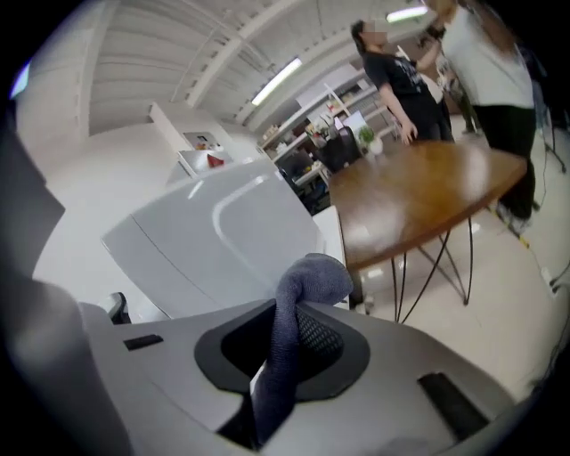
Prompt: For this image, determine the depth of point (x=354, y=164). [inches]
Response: I'd say 35.9 inches.

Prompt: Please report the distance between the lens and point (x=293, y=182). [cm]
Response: I'd estimate 253.5 centimetres.

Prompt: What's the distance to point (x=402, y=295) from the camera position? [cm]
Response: Roughly 46.0 centimetres.

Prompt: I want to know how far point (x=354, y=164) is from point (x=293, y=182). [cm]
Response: Roughly 171.8 centimetres in a straight line.

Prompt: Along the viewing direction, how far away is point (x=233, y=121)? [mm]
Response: I'd say 2622 millimetres.

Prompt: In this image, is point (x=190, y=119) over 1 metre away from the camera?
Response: yes

